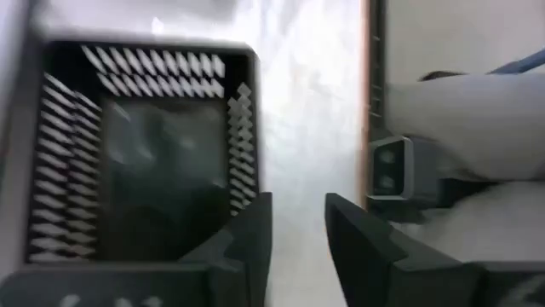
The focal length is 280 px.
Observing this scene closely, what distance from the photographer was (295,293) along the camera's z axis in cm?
19.9

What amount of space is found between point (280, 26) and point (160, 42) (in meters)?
0.11

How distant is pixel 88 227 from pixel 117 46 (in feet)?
0.38

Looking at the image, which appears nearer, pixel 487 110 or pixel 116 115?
pixel 116 115

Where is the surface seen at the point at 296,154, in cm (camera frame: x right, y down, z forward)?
(1.7, -0.1, 21.7)

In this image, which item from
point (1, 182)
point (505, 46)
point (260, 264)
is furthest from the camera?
point (505, 46)

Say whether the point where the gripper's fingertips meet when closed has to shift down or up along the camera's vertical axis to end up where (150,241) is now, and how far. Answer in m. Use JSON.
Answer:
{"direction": "down", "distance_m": 0.038}

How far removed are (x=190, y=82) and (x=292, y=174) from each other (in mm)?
101

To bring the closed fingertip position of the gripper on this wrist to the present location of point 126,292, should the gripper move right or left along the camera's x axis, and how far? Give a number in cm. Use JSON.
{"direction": "left", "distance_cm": 3.0}

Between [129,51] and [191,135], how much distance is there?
66 millimetres

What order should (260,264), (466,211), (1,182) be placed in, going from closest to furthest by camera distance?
(260,264) < (1,182) < (466,211)

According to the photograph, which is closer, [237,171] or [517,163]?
[237,171]

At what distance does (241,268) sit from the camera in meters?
0.06

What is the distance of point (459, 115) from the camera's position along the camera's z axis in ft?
1.59

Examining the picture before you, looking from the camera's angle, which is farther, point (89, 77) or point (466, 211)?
point (466, 211)

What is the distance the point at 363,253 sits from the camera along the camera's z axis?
0.07m

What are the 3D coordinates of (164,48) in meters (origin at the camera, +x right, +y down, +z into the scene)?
(-0.064, -0.063, 0.160)

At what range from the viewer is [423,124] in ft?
1.68

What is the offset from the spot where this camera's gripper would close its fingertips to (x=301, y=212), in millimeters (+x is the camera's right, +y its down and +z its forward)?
(10, 24, 101)

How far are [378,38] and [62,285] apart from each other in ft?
0.92

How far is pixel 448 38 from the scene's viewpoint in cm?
112.7

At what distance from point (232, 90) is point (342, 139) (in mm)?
98

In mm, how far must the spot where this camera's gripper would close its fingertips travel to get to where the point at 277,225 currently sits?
101

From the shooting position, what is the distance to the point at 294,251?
0.670 feet

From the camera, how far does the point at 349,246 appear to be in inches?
3.16

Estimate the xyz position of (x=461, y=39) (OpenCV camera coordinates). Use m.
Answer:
(0.777, -0.485, 1.139)

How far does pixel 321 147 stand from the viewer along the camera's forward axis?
8.78 inches
